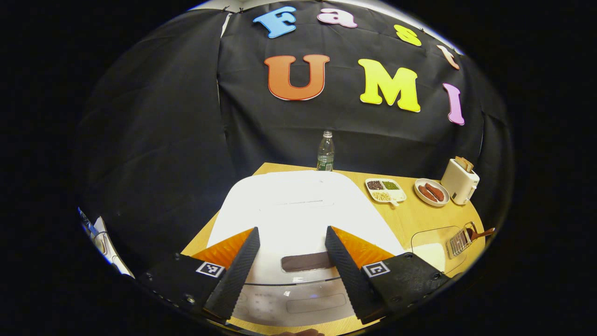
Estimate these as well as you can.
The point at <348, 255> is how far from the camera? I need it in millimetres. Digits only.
93
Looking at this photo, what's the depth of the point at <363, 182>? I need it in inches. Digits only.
21.6
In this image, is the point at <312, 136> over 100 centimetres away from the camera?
No.
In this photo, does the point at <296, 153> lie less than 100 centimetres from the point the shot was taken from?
Yes.
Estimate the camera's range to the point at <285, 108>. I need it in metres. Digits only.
0.634
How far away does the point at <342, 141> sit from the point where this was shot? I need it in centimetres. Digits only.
67.4
